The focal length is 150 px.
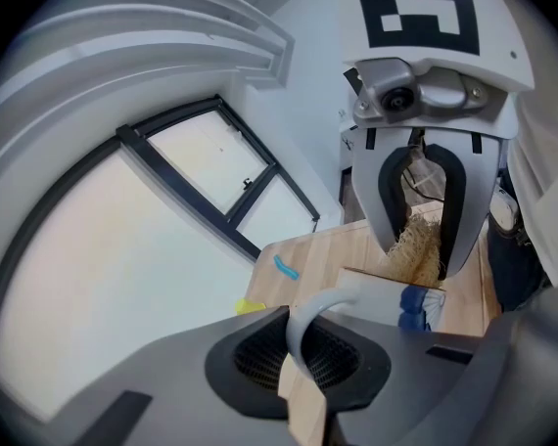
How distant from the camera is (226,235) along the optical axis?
2.858 ft

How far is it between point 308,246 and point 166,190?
2.736 feet

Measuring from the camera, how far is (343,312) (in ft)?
0.28

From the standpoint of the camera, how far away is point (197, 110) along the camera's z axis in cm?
97.3

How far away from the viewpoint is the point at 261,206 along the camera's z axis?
119.9 centimetres

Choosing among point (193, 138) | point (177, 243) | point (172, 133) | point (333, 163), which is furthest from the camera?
point (333, 163)

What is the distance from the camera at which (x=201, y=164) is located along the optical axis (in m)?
0.95

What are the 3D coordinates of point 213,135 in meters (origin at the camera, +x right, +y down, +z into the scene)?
(-0.530, -0.712, 1.086)

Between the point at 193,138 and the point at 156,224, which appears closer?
the point at 156,224

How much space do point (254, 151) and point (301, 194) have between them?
627 mm

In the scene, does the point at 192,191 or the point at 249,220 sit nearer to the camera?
the point at 192,191

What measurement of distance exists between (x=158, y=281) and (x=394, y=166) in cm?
93.4

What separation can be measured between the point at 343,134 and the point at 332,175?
2.219ft

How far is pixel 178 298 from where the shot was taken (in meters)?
0.65

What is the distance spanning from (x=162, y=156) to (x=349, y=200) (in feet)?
5.42

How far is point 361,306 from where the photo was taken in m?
0.08

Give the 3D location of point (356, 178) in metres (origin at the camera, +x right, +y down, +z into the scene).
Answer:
(0.056, -0.033, 0.099)

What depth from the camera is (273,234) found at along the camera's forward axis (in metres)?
1.19

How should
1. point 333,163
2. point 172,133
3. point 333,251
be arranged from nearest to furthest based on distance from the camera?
point 333,251 < point 172,133 < point 333,163

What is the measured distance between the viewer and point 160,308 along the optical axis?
57.1 centimetres

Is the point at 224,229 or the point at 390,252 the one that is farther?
the point at 224,229

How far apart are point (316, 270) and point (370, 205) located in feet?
1.12

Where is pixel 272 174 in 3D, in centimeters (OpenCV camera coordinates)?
(-6.2, -45.3, 136.7)
